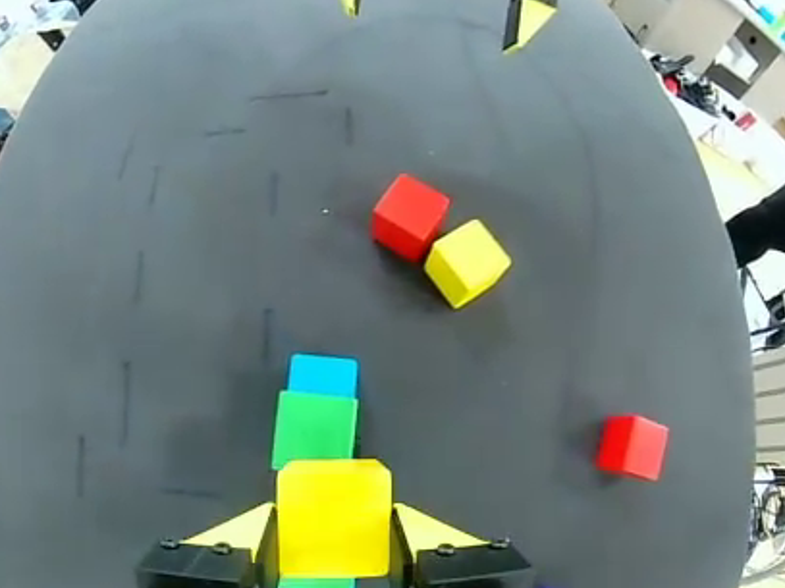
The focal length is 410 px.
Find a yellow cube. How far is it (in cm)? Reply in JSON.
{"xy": [465, 261], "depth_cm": 18.8}
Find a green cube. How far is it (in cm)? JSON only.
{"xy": [317, 425], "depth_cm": 14.8}
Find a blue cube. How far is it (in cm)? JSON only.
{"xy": [317, 374], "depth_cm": 18.1}
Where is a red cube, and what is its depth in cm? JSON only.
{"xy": [411, 213], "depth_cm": 19.5}
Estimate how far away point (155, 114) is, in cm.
25.5
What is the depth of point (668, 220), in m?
0.223
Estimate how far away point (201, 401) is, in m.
0.212
